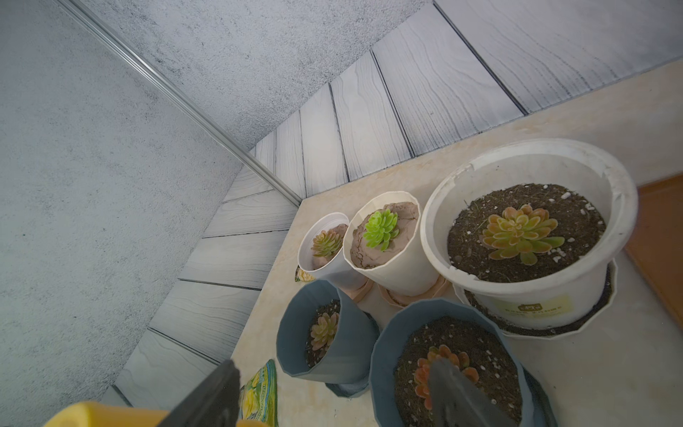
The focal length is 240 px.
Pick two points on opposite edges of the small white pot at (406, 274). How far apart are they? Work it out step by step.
Physical span ≈ 14.8 cm
Edge pixels: (373, 198), (398, 292)
Span in pixels = √((398 − 373)² + (292 − 198)²) = 97 px
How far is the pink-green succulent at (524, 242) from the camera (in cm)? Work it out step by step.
Physical span ≈ 5.9 cm
Edge pixels: (507, 207), (534, 263)
Span in pixels = √((534 − 507)² + (263 − 207)²) = 62 px
Depth = focal length × physical span ÷ span in pixels = 240 × 5.9 ÷ 62 = 22.8 cm
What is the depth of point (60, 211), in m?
0.536
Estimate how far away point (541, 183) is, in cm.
26.5
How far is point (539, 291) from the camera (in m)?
0.182
